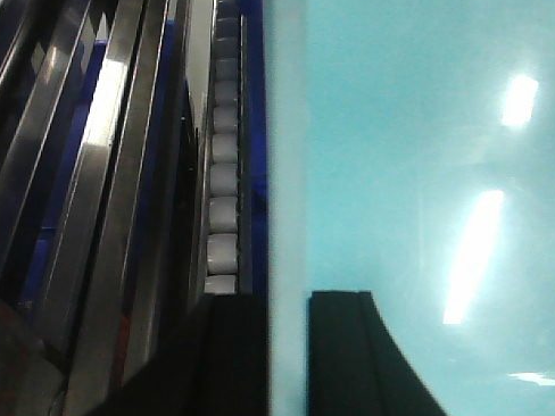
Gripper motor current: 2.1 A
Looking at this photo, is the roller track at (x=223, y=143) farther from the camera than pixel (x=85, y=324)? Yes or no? Yes.
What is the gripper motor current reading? 2.1 A
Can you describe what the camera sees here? A smooth, pale cyan surface with a raised edge, which looks like a bin, fills the right side and shows bright light reflections. To its left are shiny metal rails and a line of small grey rollers, with dark blue areas between them. The dark gripper shows at the bottom.
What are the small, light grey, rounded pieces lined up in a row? They are the rollers of a roller track.
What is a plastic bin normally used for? Holding or carrying items
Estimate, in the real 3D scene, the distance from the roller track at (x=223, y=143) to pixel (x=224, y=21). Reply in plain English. About 0.214 m, straight-line.
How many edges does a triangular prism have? Nine edges
